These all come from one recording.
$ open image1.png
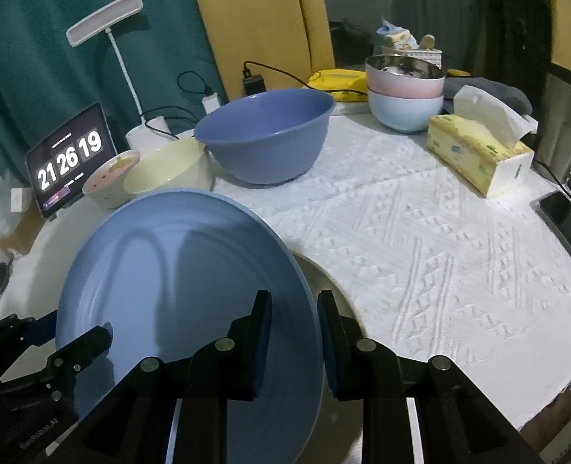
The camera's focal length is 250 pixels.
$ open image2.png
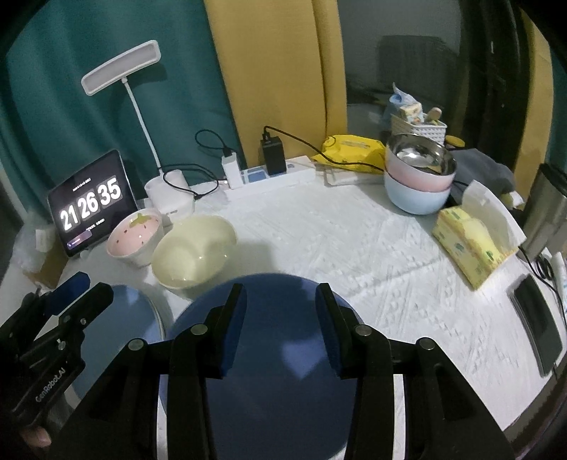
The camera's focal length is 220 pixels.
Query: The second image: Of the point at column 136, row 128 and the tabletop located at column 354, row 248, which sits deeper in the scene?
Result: the point at column 136, row 128
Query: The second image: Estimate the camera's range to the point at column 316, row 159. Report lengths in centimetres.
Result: 40.2cm
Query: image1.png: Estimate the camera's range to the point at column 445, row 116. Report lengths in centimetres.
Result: 24.0cm
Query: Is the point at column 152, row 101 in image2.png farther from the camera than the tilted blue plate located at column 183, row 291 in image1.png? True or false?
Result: true
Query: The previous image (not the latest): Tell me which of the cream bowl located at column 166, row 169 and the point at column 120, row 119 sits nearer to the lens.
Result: the cream bowl located at column 166, row 169
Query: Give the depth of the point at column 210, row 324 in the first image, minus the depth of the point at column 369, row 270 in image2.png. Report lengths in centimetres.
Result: -12.5cm
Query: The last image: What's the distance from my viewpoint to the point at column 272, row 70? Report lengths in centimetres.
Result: 30.9cm
